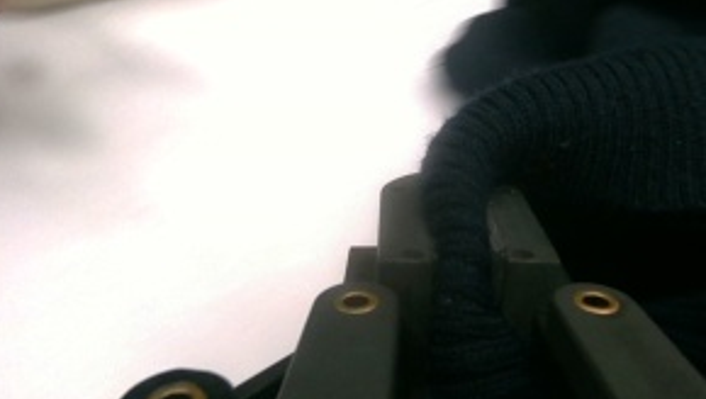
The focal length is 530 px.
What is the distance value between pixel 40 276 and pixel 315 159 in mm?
110

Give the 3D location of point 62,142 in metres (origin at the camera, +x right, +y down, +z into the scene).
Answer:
(-0.126, -0.025, 0.242)

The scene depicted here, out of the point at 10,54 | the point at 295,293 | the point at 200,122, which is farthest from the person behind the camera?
the point at 10,54

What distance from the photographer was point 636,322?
6.5cm

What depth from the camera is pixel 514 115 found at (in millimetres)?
112

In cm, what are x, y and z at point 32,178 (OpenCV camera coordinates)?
(-12.7, -0.8, 22.4)

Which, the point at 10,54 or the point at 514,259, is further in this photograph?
the point at 10,54

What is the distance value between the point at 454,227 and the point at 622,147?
53 mm

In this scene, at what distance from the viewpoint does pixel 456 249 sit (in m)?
0.085

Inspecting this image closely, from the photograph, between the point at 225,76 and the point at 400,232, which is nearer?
the point at 400,232

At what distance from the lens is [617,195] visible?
0.378 ft

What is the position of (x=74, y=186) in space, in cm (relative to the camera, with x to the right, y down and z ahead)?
(-11.0, -0.5, 22.1)

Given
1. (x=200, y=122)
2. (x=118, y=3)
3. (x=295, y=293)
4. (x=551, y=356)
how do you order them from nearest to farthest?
(x=551, y=356) < (x=295, y=293) < (x=200, y=122) < (x=118, y=3)

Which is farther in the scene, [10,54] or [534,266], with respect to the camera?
[10,54]

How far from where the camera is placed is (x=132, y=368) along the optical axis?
160 millimetres

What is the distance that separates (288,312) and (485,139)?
9.7 cm

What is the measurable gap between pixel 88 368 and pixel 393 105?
175 millimetres

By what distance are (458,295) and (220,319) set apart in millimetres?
111

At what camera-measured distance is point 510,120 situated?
0.364 ft

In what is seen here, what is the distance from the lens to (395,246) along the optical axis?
0.275ft

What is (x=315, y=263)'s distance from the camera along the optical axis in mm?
190

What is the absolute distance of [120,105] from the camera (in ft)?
0.869

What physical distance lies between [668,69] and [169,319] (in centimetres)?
15.9
